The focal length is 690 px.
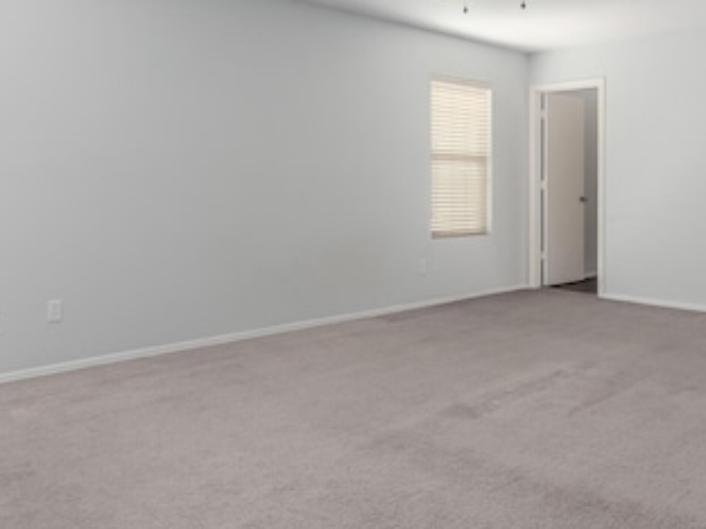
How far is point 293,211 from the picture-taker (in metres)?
5.22

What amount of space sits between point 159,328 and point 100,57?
1.74 meters

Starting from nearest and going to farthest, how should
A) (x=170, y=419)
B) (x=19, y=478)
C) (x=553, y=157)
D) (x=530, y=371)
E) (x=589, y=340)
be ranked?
(x=19, y=478) → (x=170, y=419) → (x=530, y=371) → (x=589, y=340) → (x=553, y=157)

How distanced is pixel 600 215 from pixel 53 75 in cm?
493

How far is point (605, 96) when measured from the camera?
636 centimetres

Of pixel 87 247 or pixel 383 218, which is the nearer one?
pixel 87 247

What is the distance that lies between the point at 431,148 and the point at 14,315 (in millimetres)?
3629

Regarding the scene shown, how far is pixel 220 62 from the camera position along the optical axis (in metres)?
4.69

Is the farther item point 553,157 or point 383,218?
point 553,157

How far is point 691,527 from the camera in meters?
2.27

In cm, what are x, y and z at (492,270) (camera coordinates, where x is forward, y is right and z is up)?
(686, 139, -4)

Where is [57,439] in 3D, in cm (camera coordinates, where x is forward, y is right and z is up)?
(314, -126, -73)

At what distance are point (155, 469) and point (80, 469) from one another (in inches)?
11.3

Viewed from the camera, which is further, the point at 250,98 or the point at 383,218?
the point at 383,218

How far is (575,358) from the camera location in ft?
14.3

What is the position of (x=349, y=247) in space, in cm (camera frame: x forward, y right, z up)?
(562, -2, 16)

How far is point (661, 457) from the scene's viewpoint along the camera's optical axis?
281 centimetres

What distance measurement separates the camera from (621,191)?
20.9ft

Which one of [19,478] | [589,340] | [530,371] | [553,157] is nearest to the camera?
[19,478]

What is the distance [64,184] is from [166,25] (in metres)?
1.21

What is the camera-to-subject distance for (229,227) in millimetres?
4865

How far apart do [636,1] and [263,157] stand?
9.88ft

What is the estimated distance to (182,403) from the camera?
142 inches
